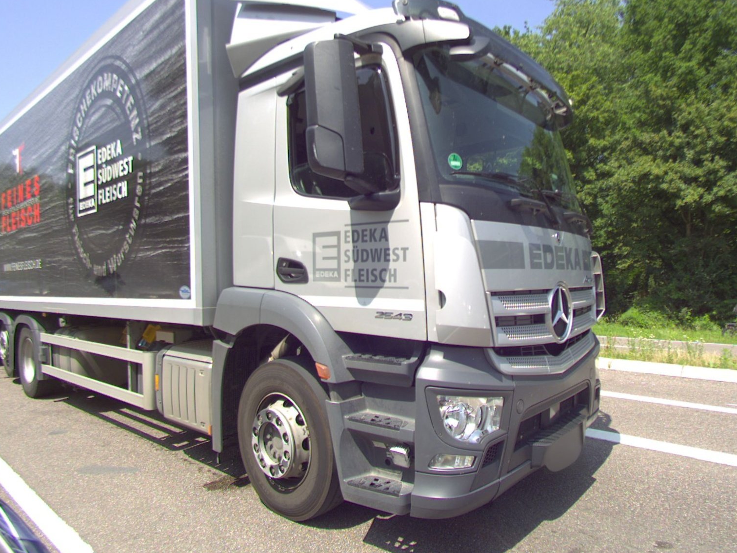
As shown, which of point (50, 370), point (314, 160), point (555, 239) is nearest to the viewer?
point (555, 239)

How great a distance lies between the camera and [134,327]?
228 inches

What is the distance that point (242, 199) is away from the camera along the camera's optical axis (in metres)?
3.29

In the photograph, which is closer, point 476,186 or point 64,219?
point 476,186

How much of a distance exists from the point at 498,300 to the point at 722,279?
22.9 metres

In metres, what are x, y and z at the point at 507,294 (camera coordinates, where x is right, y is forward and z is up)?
(0.73, 2.51, -0.09)

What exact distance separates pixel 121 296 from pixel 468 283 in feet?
10.7

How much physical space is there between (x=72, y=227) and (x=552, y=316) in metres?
4.77

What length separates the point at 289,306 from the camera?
2.87 metres

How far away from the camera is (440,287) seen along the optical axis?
2.39 meters

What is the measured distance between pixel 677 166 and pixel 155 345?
64.3 feet

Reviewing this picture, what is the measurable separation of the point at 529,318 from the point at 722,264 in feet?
73.3

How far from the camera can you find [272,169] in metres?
3.15

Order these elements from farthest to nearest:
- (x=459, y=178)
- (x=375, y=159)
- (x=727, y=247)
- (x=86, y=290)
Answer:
(x=727, y=247), (x=86, y=290), (x=375, y=159), (x=459, y=178)

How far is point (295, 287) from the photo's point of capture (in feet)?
9.88

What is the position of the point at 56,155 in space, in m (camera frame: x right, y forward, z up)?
(-3.41, 5.50, 1.28)

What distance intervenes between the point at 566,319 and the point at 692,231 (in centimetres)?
2196

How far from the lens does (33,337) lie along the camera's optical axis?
6385mm

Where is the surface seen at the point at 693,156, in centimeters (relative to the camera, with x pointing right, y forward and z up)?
(1250, 1811, 448)

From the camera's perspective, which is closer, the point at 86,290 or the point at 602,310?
the point at 602,310

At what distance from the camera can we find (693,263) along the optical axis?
66.4ft

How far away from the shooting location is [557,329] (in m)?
2.85

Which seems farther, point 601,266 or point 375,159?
point 375,159
